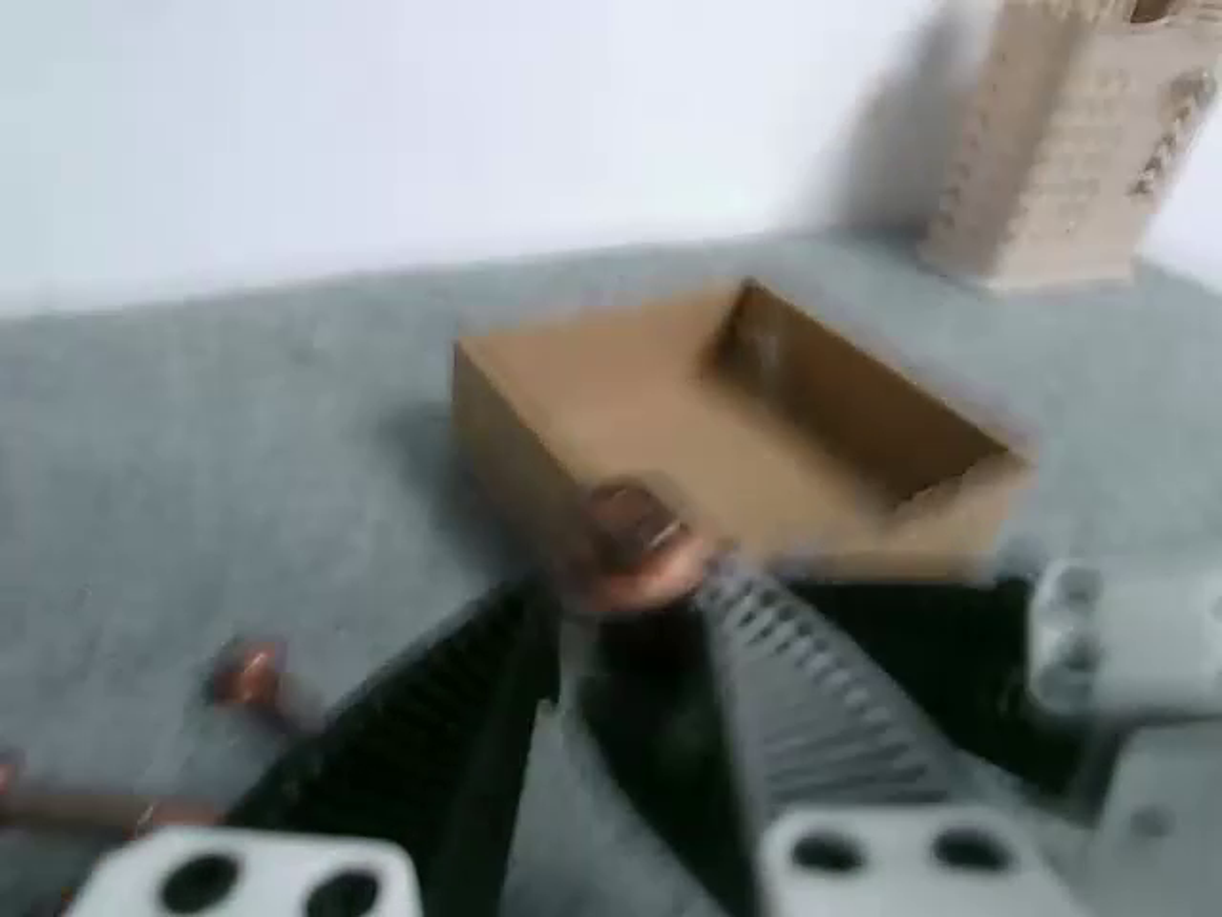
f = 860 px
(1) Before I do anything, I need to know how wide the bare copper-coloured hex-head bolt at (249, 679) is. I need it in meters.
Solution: 0.020 m
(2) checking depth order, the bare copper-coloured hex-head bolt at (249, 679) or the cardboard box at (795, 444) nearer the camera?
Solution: the bare copper-coloured hex-head bolt
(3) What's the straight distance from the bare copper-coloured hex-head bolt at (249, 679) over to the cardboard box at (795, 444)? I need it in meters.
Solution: 0.244 m
